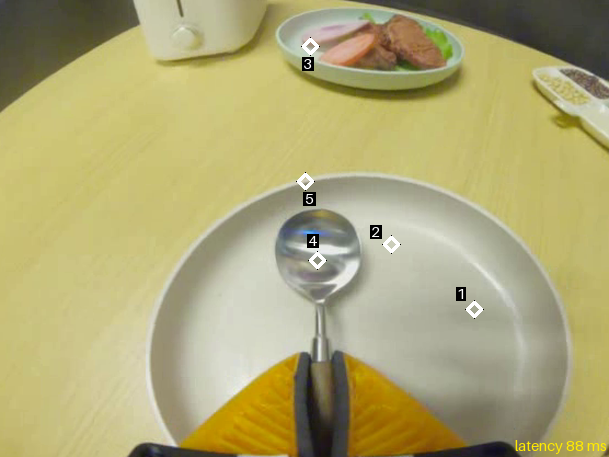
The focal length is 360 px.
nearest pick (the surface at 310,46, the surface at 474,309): the surface at 474,309
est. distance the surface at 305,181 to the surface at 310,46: 278 millimeters
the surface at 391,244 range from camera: 206 millimeters
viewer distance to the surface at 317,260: 187 millimeters
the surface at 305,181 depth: 204 millimeters
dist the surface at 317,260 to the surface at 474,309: 93 millimeters
